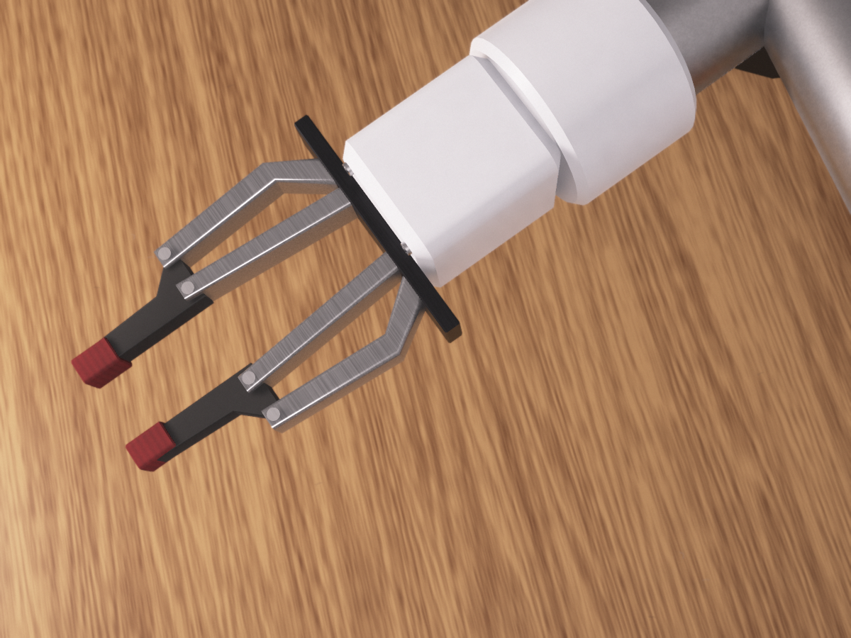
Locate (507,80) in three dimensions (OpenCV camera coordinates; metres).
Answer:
(0.027, -0.079, 0.367)

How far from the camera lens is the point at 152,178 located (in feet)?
2.184

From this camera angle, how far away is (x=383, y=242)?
0.375 meters

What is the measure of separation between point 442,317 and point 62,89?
16.37 inches

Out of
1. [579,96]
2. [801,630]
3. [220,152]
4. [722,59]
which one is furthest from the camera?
[220,152]

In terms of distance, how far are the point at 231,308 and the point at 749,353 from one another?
0.297 m

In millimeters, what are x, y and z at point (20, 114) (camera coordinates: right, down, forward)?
(-249, -125, 680)

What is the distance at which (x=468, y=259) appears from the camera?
39.2cm

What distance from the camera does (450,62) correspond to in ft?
2.265

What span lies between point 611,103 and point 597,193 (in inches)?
1.42

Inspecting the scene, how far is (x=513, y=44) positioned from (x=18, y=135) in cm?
41.7

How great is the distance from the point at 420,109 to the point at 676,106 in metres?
0.085

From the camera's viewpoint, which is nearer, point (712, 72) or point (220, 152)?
point (712, 72)

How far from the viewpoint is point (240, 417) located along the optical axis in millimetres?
618

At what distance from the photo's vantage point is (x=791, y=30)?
0.364 metres

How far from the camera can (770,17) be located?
0.375 m

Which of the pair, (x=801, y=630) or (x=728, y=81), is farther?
(x=728, y=81)

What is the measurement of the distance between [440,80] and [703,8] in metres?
0.091

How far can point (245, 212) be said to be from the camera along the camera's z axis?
1.277ft

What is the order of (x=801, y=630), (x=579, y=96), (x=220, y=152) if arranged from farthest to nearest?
(x=220, y=152), (x=801, y=630), (x=579, y=96)

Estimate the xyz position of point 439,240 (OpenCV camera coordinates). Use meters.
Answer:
(0.004, -0.025, 0.358)

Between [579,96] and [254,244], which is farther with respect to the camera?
[254,244]

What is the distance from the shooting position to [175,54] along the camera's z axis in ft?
2.274
